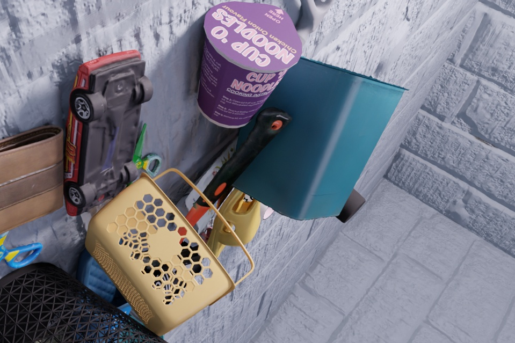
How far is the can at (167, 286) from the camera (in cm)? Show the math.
Edge pixels: (179, 238), (179, 324)
Actual size: about 15.1 cm
Size in the image = 324 - 238 = 86 px
Focal length: about 490 px
Depth = focal length * actual size / size in the image = 490 * 15.1 / 86 = 86.0 cm
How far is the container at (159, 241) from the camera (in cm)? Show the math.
Edge pixels: (122, 190), (210, 305)
Actual size: about 18.7 cm
Size in the image = sqrt((210 - 122)^2 + (305 - 190)^2) = 145 px
Depth = focal length * actual size / size in the image = 490 * 18.7 / 145 = 63.2 cm
